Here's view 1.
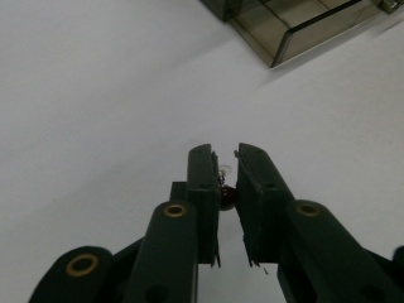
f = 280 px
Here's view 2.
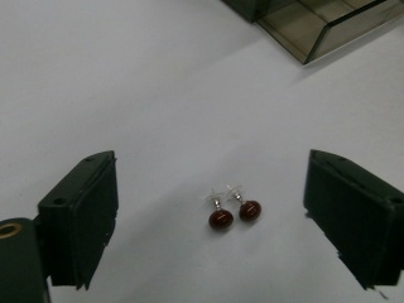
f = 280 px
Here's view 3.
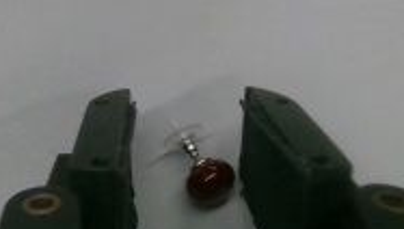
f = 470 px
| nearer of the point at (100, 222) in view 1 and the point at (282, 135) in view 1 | The point at (100, 222) in view 1. |
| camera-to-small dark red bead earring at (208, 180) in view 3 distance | 10.9cm. |
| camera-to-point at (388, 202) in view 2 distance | 6.5cm. |
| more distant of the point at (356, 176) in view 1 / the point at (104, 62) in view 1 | The point at (104, 62) in view 1. |
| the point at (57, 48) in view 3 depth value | 12.1cm. |
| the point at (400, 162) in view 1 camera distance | 16.5cm. |
